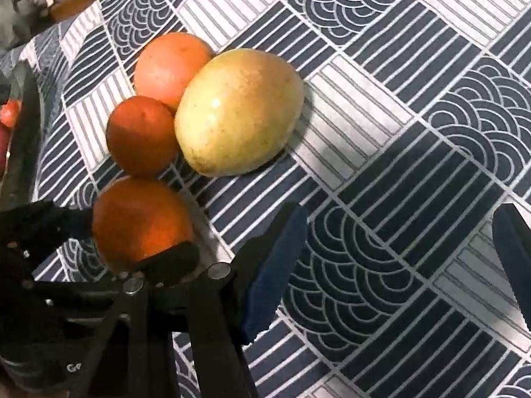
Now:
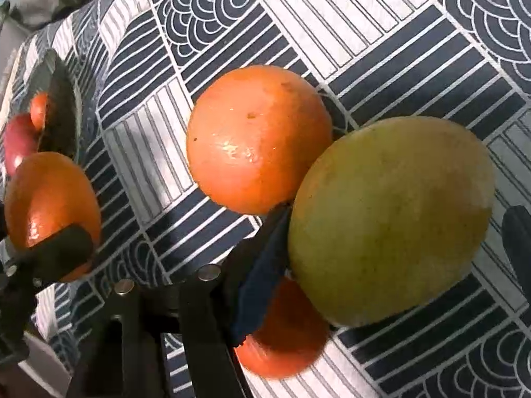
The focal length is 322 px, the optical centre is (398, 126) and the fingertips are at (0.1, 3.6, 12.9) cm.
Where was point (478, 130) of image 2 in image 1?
[303, 71]
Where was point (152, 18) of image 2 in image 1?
[103, 31]
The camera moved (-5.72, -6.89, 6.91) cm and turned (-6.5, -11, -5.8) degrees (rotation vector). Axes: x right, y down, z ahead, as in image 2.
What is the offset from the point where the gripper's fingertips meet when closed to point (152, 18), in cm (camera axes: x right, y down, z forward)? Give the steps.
Match in image 1: (103, 31)
Lens distortion: too large to triangulate
Depth by eye ≈ 17.9 cm
Right of the camera ≈ -18.6 cm
Down from the camera ≈ -8.2 cm
From the fingertips = (right, down, depth) − fingertips = (-18.6, -8.2, 17.9) − (0.1, 3.6, 12.9) = (-18.7, -11.8, 5.0) cm
Between the fingers? no
